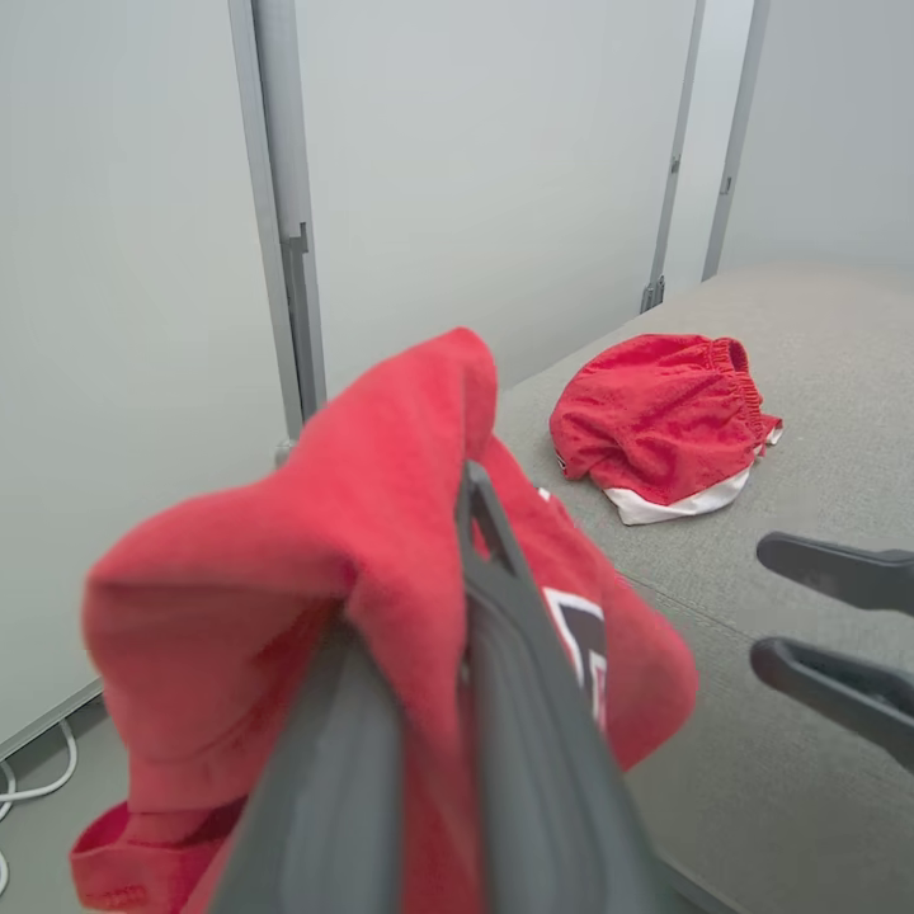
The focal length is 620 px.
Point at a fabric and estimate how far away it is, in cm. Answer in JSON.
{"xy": [663, 429], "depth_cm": 47.2}
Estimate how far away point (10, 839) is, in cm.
59.0
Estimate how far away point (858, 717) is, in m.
0.110
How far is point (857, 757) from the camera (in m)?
0.343
